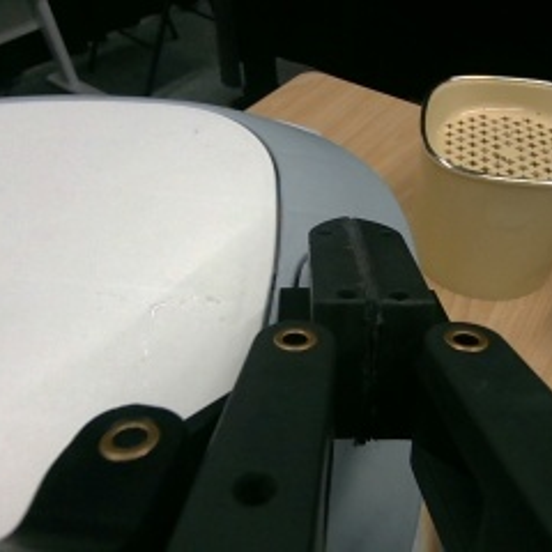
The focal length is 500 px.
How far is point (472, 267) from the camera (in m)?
0.405
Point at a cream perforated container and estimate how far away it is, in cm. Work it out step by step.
Position in the image: (523, 152)
Edges: (504, 298), (529, 79)
Apparent size = √((529 - 504)² + (298 - 79)²) = 220 px
Physical size ≈ 18.6 cm
Depth = focal length · physical size / apparent size = 500 · 18.6 / 220 = 42.3 cm
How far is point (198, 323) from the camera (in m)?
0.115
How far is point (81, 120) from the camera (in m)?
0.169
